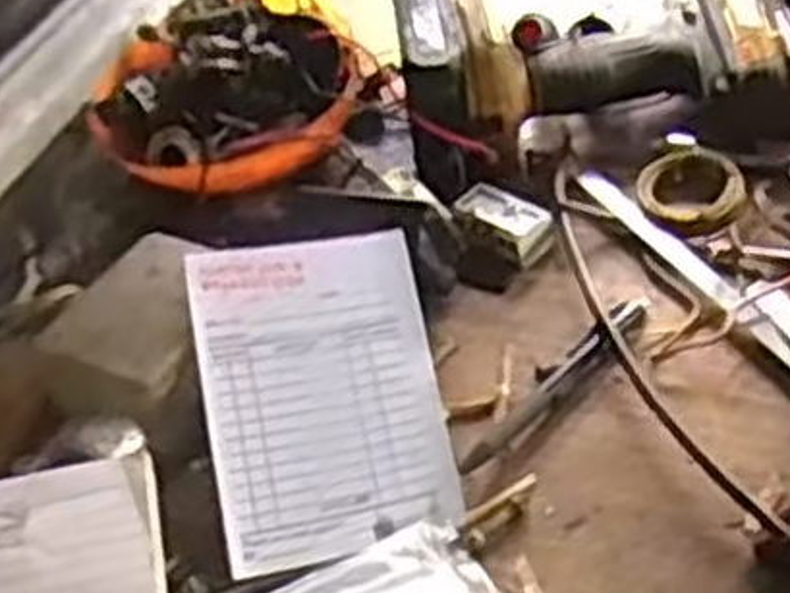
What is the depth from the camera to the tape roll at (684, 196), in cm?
73.3
